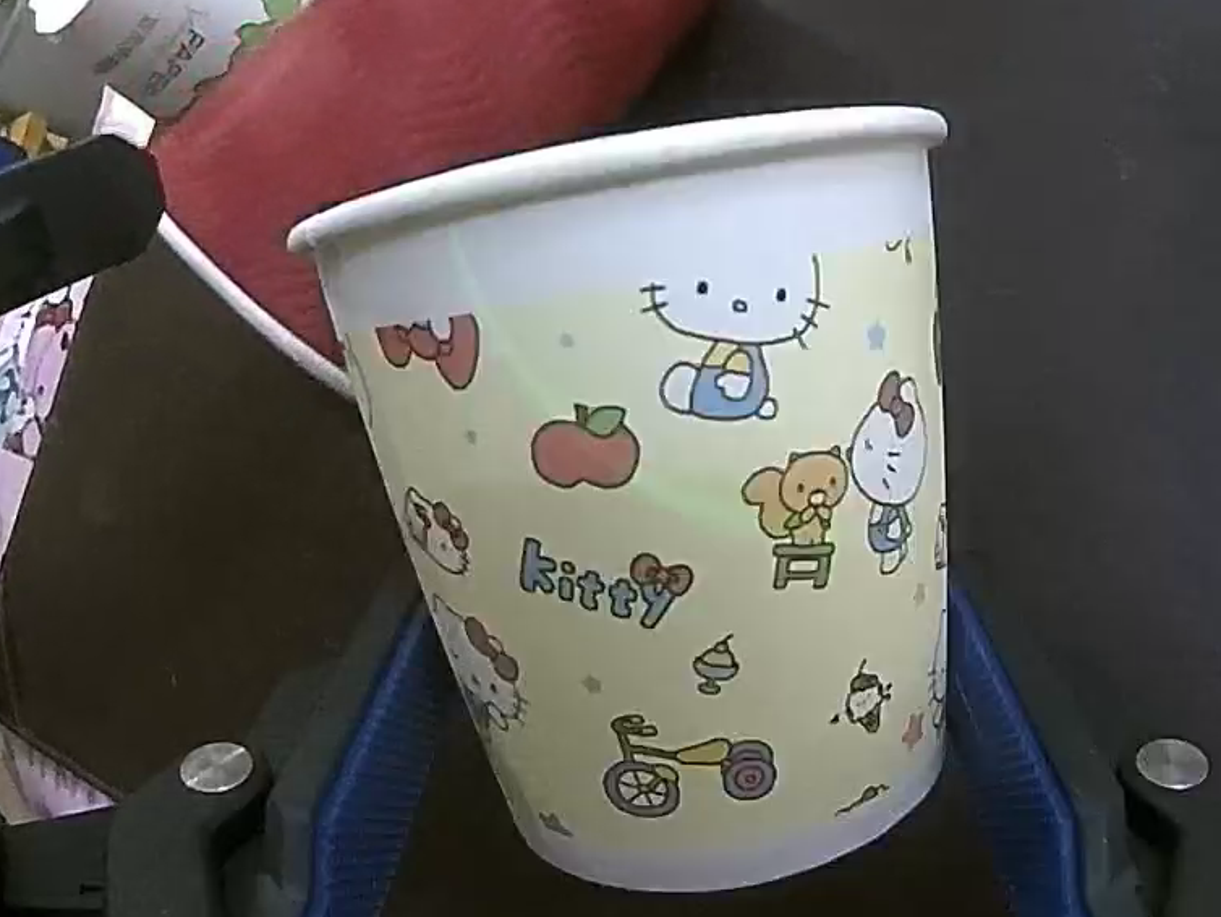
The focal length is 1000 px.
Find the distance between the upright yellow Hello Kitty cup at (x=671, y=491) and the camera. (in millimeters) Format: JSON
=> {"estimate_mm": 82}
Give your best guess for how wide the upright yellow Hello Kitty cup at (x=671, y=491) is. (in millimeters) Format: JSON
=> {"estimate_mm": 53}
